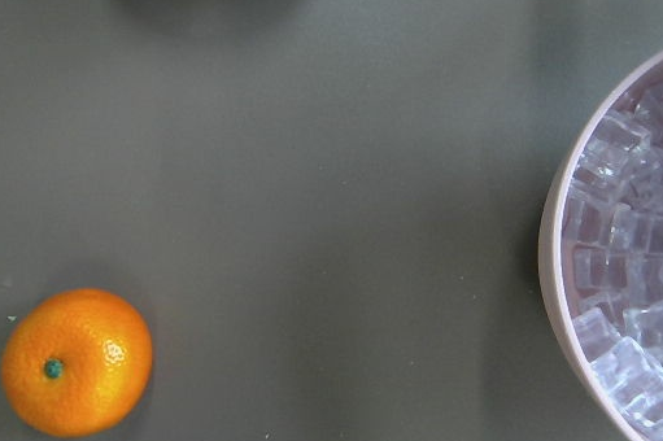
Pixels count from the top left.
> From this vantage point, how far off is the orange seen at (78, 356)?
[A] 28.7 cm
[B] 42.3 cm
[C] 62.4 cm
[A] 28.7 cm
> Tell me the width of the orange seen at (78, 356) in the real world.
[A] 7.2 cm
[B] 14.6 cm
[A] 7.2 cm
